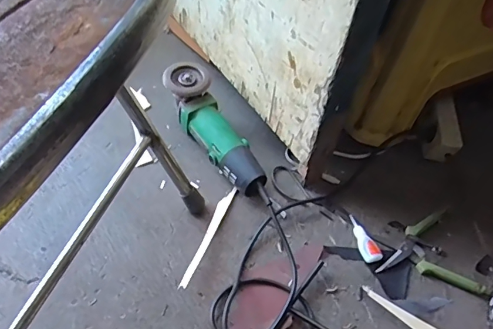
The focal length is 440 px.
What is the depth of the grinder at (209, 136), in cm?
75.4
